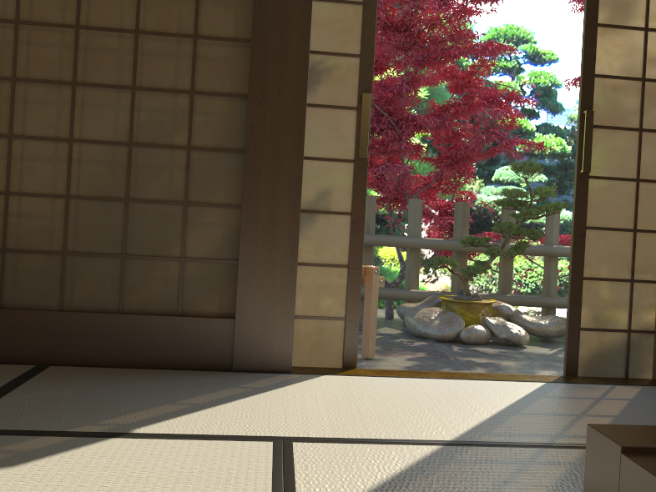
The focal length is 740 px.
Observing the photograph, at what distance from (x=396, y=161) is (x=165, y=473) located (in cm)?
580

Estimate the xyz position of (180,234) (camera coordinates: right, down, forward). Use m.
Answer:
(-0.66, -0.05, 3.35)

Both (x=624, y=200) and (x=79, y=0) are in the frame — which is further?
(x=624, y=200)

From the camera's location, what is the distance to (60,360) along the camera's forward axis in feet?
10.8

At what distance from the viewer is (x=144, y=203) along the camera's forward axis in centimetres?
333

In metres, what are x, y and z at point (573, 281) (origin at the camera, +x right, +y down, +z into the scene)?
(1.20, 0.17, 3.58)

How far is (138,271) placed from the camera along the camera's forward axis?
132 inches

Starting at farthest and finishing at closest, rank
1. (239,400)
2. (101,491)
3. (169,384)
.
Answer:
(169,384), (239,400), (101,491)

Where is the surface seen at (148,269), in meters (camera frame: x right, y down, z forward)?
(-0.80, 0.11, 3.35)

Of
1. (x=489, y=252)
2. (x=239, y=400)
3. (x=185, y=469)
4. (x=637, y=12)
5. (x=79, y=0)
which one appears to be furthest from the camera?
(x=489, y=252)

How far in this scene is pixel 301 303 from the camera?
3508mm

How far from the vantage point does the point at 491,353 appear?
4727mm

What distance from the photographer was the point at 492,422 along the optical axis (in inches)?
103

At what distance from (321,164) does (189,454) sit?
1.72 m

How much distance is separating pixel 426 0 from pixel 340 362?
335 cm

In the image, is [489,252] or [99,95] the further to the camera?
[489,252]

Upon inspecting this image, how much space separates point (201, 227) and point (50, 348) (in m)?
0.83

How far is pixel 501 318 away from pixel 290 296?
242 cm

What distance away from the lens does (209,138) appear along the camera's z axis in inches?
132

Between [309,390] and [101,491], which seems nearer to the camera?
[101,491]

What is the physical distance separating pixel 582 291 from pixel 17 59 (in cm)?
283

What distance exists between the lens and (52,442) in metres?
2.17

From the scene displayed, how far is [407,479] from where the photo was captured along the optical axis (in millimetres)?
1990
